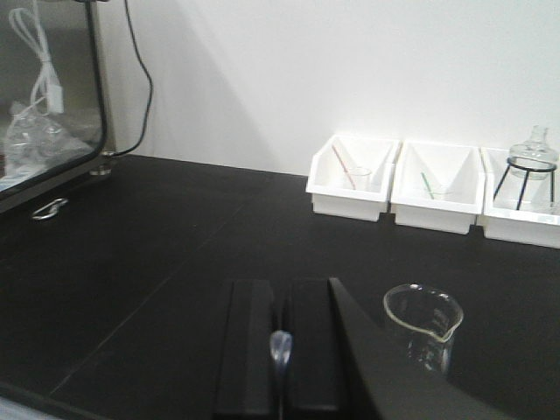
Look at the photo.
Q1. I'm trying to figure out if the spot at pixel [143, 80] or the spot at pixel [331, 214] is closer to the camera. Which?
A1. The spot at pixel [331, 214]

Q2. I'm trying to figure out if the spot at pixel [156, 75] or the spot at pixel [13, 227] is closer to the camera. Which?
A2. The spot at pixel [13, 227]

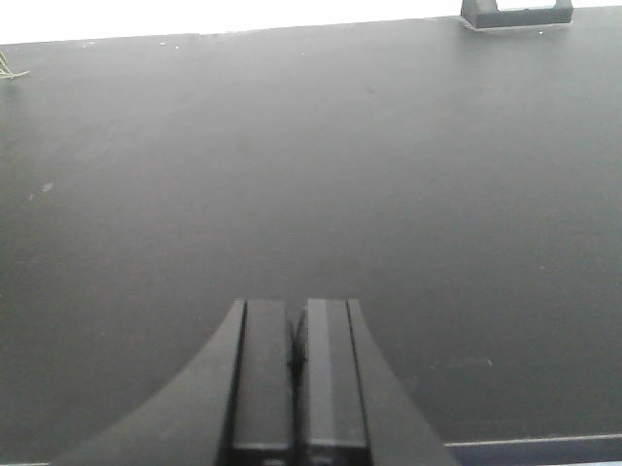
Q3. I'm trying to figure out if the spot at pixel [127, 173] or the spot at pixel [203, 80] is closer to the camera. Which?
A3. The spot at pixel [127, 173]

Q4. I'm trying to figure out if the spot at pixel [254, 375] or the spot at pixel [482, 67] is closer to the camera. Which?
A4. The spot at pixel [254, 375]

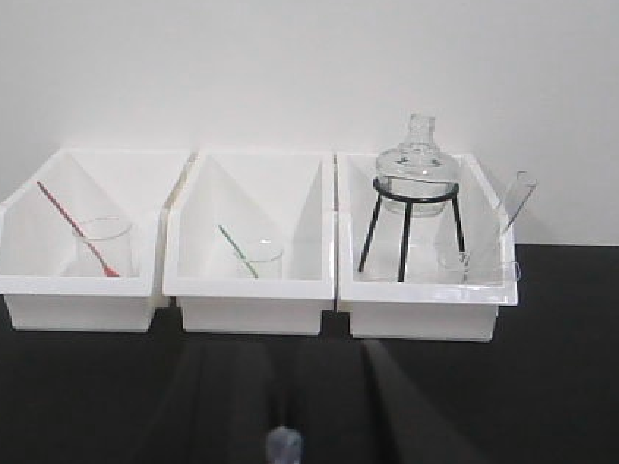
Q5. I'm trying to figure out if the spot at pixel [410, 174] or the spot at pixel [564, 125] is closer to the camera. Which?
A5. The spot at pixel [410, 174]

